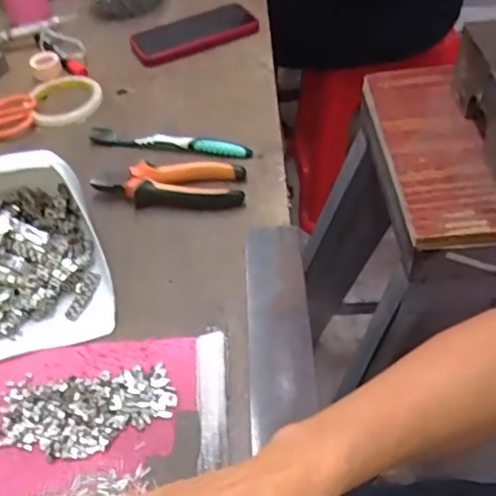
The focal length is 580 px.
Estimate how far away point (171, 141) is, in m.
0.623
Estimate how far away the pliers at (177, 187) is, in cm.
57.7
